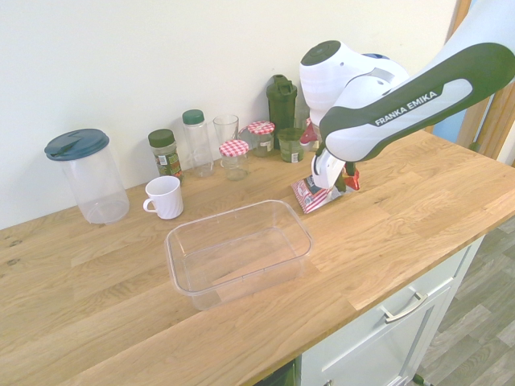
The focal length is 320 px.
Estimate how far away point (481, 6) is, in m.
0.319
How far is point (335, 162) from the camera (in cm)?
63.8
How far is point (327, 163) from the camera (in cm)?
60.7
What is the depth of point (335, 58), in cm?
48.9
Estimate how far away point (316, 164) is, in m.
0.601
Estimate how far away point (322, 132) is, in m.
0.485
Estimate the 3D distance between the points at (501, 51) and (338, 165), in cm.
36.2
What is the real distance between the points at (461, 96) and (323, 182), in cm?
31.3
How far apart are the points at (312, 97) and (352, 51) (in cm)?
9.2
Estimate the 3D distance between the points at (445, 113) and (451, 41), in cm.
7.6
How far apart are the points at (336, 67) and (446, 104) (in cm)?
19.1
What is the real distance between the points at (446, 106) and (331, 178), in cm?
29.7
